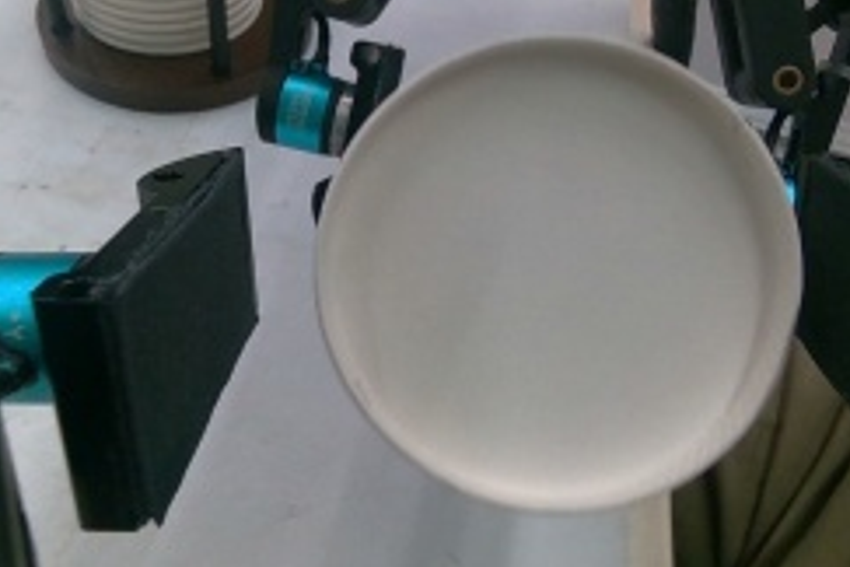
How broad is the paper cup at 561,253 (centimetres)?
Somewhere near 5.4 cm.
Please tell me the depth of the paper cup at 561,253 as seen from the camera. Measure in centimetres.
Around 8.9 cm.
